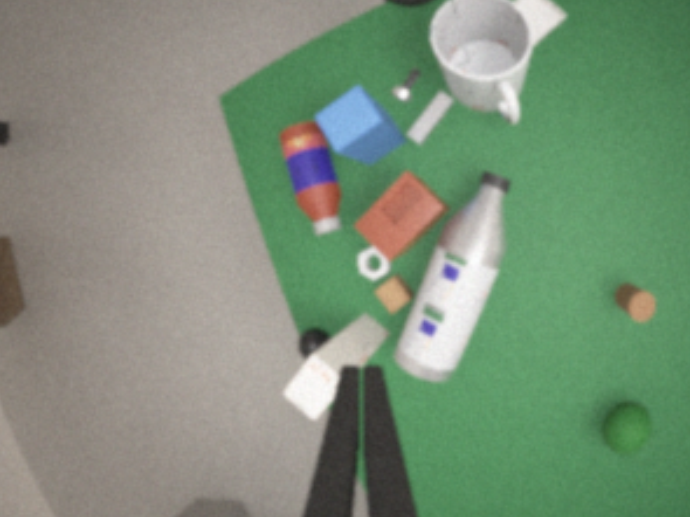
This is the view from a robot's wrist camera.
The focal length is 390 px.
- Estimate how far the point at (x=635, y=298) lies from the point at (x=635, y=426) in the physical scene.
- about 0.141 metres
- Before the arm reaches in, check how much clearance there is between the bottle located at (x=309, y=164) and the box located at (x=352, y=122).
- about 0.024 metres
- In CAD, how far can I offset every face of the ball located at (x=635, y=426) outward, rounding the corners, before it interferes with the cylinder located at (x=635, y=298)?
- about 0.102 metres
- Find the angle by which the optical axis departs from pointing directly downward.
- about 22 degrees
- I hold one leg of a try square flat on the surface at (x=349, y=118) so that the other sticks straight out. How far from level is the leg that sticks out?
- about 90 degrees
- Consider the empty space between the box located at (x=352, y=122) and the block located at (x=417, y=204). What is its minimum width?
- about 0.043 metres
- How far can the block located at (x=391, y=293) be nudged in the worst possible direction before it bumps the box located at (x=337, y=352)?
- about 0.029 metres
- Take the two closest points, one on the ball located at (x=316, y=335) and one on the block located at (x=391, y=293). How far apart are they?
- about 0.082 metres
